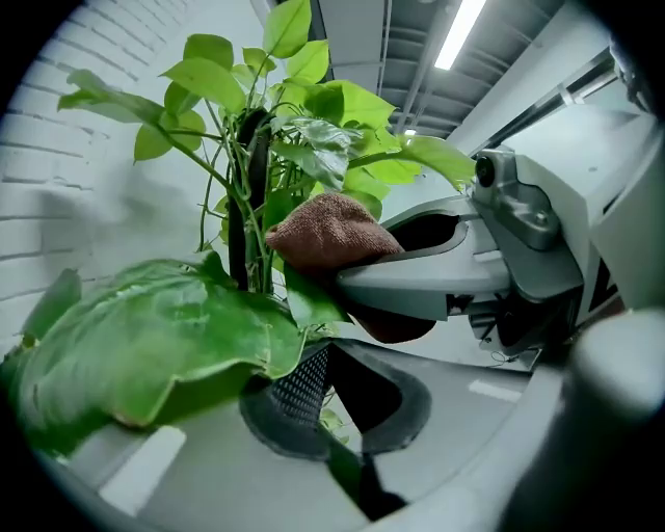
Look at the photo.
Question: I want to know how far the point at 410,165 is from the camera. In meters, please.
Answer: Roughly 0.251 meters.

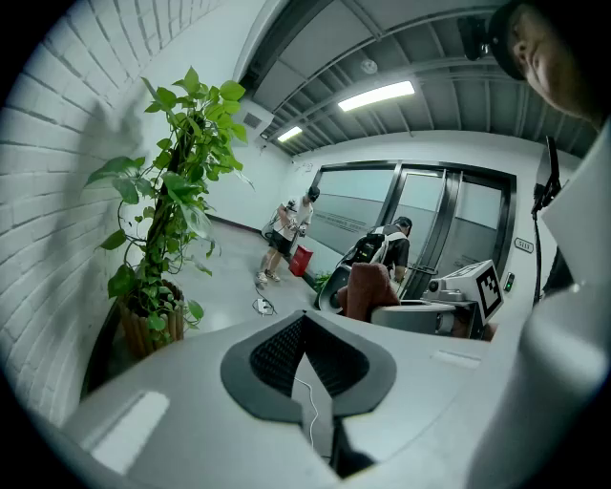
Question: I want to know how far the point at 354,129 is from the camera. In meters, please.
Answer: Roughly 2.633 meters.

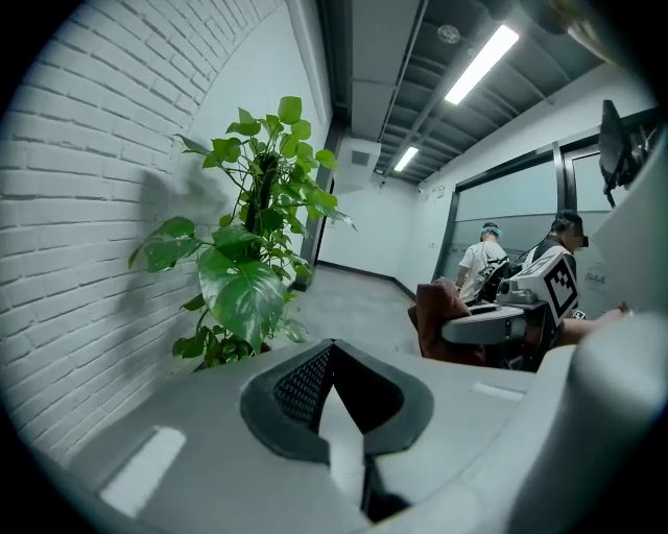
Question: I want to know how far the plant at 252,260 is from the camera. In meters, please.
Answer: Roughly 0.413 meters.

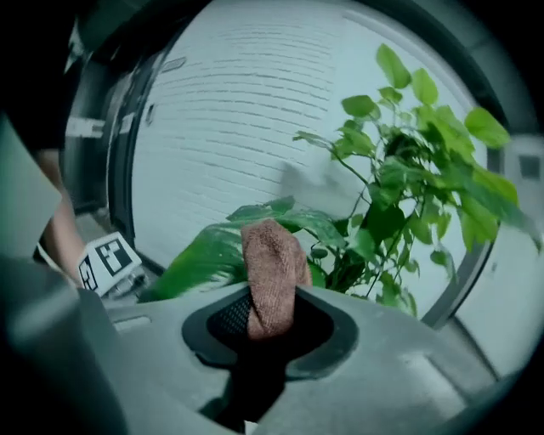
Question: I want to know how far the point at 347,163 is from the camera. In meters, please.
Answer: Roughly 0.572 meters.

